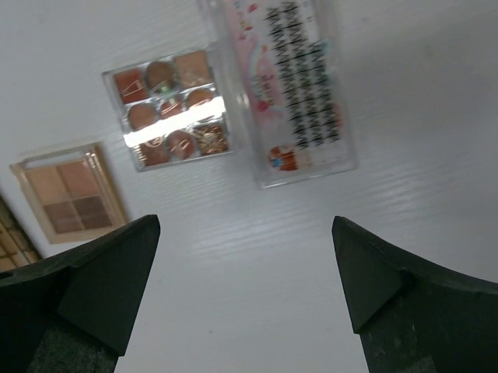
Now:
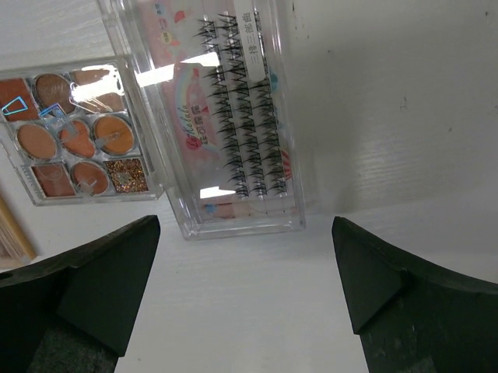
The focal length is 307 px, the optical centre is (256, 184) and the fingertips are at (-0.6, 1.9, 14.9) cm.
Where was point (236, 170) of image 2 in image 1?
[297, 125]
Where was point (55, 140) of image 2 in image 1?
[157, 114]
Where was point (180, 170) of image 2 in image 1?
[252, 130]
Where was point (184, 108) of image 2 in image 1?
[255, 78]
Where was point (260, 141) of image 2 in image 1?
[315, 97]
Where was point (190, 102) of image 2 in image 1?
[259, 72]
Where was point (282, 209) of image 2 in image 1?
[337, 156]
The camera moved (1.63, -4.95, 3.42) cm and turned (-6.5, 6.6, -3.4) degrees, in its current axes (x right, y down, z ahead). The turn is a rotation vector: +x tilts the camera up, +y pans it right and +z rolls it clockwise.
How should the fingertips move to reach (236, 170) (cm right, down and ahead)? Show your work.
Match in image 1: (297, 125)
Lens distortion: small
With the camera's turn undone = (297, 125) rotated by (6.5, -6.6, 3.4) degrees = (267, 90)
Disparity in y = 90 - 170 = -80 px
Pixels from centre = 90 - 184 = -94 px
Depth = (focal length * move down - pixels from centre * move ahead) / disparity = (307 * (-4.95) - (-94) * 3.42) / (-80) = (-1519.65 - (-321.48)) / (-80) = -1198.17 / (-80) = 15.0 cm
Right of the camera = (x - centre x) * depth / focal length = (236 - 256) * 15.0 / 307 = -1.0 cm
Down from the camera = (y - centre y) * depth / focal length = (170 - 184) * 15.0 / 307 = -0.7 cm
From the fingertips = (right, down, depth) - fingertips = (-1.0, -0.7, 15.0) - (-0.6, 1.9, 14.9) = (-0.4, -2.6, 0.1) cm
Would closing now pinch that exact spot? no
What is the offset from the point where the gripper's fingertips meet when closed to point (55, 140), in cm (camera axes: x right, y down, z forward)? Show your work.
Match in image 1: (157, 114)
Lens distortion: small
With the camera's turn undone = (157, 114) rotated by (6.5, -6.6, 3.4) degrees = (118, 65)
Disparity in y = 65 - 140 = -75 px
Pixels from centre = 65 - 184 = -119 px
Depth = (focal length * move down - pixels from centre * move ahead) / disparity = (307 * (-4.95) - (-119) * 3.42) / (-75) = (-1519.65 - (-406.98)) / (-75) = -1112.67 / (-75) = 14.8 cm
Right of the camera = (x - centre x) * depth / focal length = (55 - 256) * 14.8 / 307 = -9.7 cm
Down from the camera = (y - centre y) * depth / focal length = (140 - 184) * 14.8 / 307 = -2.1 cm
From the fingertips = (right, down, depth) - fingertips = (-9.7, -2.1, 14.8) - (-0.6, 1.9, 14.9) = (-9.1, -4.0, -0.1) cm
Would closing now pinch that exact spot? no
